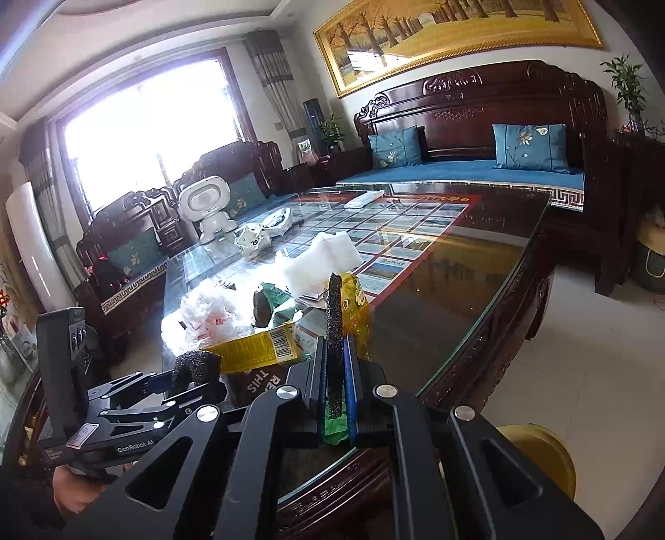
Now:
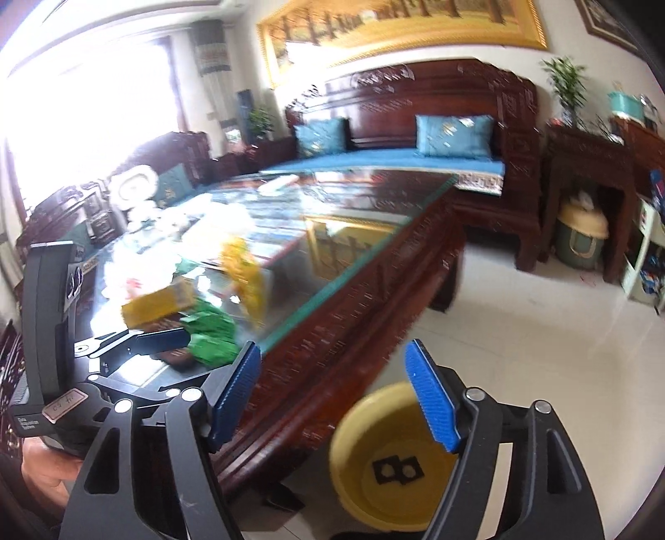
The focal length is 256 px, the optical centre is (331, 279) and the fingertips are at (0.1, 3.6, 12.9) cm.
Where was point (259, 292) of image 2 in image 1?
[366, 333]
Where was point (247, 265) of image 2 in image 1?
[359, 307]
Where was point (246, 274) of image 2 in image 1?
[358, 319]
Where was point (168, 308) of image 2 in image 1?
[266, 359]
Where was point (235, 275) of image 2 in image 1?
[349, 321]
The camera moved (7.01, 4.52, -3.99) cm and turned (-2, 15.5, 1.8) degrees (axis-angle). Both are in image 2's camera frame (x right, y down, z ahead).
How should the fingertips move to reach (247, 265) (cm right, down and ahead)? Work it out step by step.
Same point in image 1: (359, 307)
Lens distortion: too large to triangulate
Depth ≈ 35.4 cm
Right of the camera ≈ -12.1 cm
Down from the camera ≈ -2.0 cm
From the fingertips = (right, down, depth) - fingertips = (-12.1, -2.0, 35.4) - (0.1, 3.6, 12.9) = (-12.2, -5.6, 22.5) cm
Is that point where the fingertips would close? no
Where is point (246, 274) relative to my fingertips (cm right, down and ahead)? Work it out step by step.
Same point in image 1: (358, 319)
Lens distortion: too large to triangulate
Depth ≈ 35.3 cm
Right of the camera ≈ -12.2 cm
Down from the camera ≈ -0.6 cm
From the fingertips = (right, down, depth) - fingertips = (-12.2, -0.6, 35.3) - (0.1, 3.6, 12.9) = (-12.3, -4.2, 22.4) cm
Is that point where the fingertips would close? no
